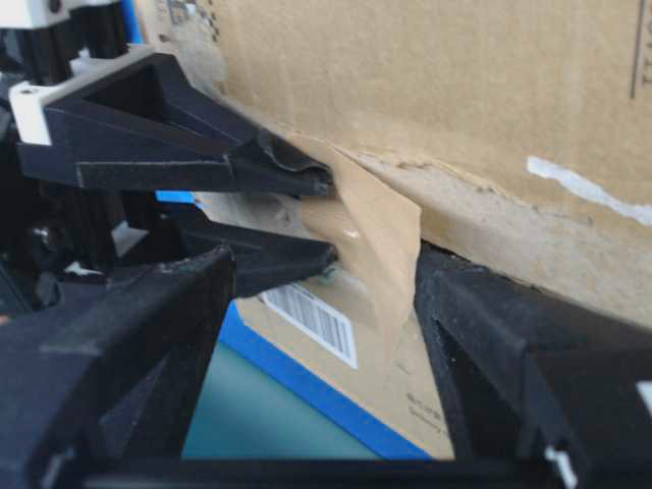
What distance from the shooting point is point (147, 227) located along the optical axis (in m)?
0.20

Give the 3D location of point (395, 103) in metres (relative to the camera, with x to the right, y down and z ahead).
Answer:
(0.017, -0.028, 0.135)

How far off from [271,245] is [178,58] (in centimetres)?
6.2

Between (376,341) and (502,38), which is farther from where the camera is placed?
(376,341)

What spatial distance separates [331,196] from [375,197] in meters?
0.02

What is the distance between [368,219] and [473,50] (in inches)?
2.06

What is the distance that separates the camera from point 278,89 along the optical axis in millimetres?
162

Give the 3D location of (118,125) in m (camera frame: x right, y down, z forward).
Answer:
(-0.044, -0.025, 0.144)

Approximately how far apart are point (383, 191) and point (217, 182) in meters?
0.04

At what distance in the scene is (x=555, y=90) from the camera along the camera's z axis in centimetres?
10.6

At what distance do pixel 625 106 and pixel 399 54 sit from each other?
0.04 metres

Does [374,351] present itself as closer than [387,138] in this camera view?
No

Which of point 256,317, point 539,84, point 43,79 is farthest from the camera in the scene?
point 256,317

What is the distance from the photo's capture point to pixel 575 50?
0.10m

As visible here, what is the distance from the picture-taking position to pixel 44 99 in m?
0.14

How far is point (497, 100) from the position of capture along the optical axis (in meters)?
0.12

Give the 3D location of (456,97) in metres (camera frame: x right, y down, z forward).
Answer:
(0.027, -0.027, 0.122)

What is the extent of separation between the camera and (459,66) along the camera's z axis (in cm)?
11.9

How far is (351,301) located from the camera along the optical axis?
7.42 inches

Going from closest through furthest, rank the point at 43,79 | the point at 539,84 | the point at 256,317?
the point at 539,84
the point at 43,79
the point at 256,317

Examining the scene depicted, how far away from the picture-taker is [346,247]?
0.17m

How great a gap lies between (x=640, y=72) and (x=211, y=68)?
11.6 centimetres

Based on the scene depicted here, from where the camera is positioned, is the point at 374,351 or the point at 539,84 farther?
the point at 374,351
